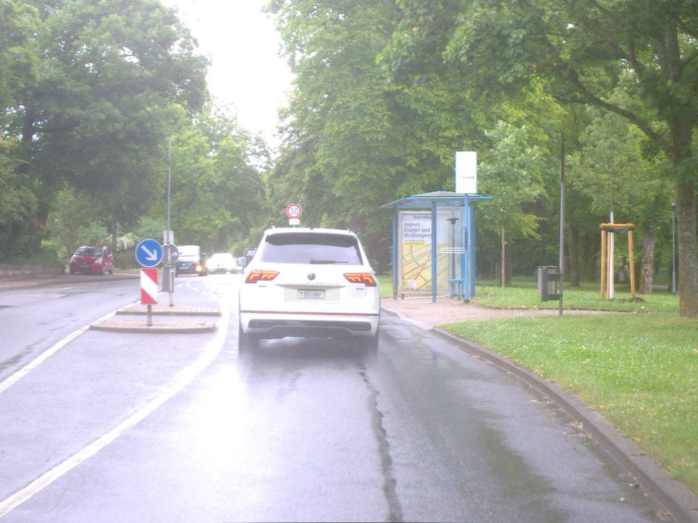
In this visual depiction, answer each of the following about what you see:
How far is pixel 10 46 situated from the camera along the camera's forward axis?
102 ft

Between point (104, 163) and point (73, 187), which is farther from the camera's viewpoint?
point (73, 187)

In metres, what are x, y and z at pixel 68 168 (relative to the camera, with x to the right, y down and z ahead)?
(-14.00, -4.63, 74.46)

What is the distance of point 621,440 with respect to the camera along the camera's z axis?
1100 cm

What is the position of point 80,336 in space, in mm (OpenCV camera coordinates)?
(-3902, 1090, 21746)

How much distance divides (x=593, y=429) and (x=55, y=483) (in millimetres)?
4852

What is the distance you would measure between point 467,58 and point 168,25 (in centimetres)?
4638

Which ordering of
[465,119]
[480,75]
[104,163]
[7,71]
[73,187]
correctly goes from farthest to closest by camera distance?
[73,187] > [104,163] > [465,119] > [7,71] > [480,75]

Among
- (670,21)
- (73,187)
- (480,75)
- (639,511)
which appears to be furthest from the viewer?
(73,187)

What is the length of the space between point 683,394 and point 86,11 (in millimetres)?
56687

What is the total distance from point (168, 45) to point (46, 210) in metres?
11.8

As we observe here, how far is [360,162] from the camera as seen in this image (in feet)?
158

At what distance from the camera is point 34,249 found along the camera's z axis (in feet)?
220

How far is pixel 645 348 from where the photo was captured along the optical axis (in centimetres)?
1933

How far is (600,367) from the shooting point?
16.4 metres

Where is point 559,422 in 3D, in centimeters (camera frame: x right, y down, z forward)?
(182, 138, 1290)

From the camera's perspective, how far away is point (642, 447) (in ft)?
34.5

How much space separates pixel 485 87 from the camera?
26465mm

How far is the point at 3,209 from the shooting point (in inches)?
2182

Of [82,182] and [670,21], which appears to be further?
[82,182]

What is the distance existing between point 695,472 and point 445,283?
24594 millimetres

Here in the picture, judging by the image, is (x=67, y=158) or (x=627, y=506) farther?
(x=67, y=158)

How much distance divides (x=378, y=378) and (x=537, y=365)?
2.13 meters
